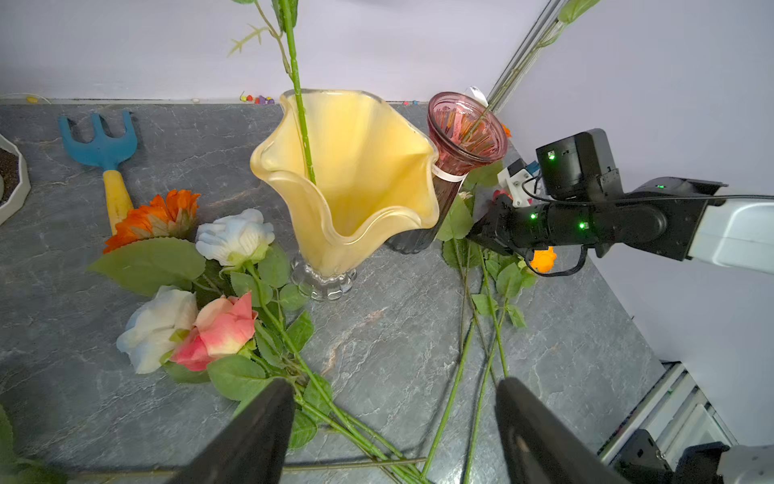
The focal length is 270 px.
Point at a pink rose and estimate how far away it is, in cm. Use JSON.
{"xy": [224, 325], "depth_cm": 27.0}
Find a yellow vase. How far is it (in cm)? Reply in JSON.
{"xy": [375, 165], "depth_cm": 27.0}
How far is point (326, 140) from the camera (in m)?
0.251
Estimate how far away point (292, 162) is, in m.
0.212
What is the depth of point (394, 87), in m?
0.631
